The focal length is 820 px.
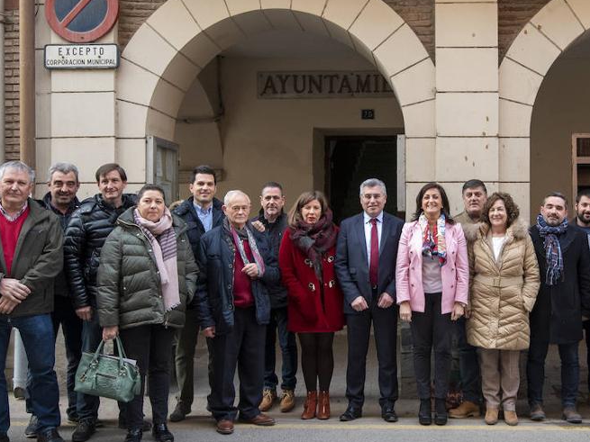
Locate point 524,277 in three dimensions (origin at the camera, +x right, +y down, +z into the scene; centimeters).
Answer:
(168, 41, 588)

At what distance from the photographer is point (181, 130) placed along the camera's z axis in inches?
460

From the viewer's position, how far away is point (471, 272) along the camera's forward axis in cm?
601

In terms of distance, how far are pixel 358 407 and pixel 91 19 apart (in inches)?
172

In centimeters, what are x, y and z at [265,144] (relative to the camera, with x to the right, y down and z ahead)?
(-41, -108, 1165)

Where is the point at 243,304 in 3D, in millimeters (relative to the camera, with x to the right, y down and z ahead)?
(-361, 597, 5908)

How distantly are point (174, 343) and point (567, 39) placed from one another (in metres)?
4.48

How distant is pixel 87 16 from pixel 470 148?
3753 millimetres

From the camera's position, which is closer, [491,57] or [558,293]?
[558,293]

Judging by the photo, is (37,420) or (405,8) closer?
(37,420)

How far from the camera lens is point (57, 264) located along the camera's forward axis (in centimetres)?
549

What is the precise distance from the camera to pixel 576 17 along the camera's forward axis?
7447 millimetres

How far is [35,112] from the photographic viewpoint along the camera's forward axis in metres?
7.90

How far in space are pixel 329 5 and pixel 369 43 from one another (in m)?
0.52

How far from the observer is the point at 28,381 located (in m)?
5.71

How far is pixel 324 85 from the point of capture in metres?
11.4

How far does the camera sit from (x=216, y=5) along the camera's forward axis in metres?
7.81

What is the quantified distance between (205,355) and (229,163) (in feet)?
10.9

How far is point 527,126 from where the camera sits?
7.45 meters

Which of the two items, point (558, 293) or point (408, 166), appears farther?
point (408, 166)

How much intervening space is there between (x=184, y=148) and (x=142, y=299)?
650cm
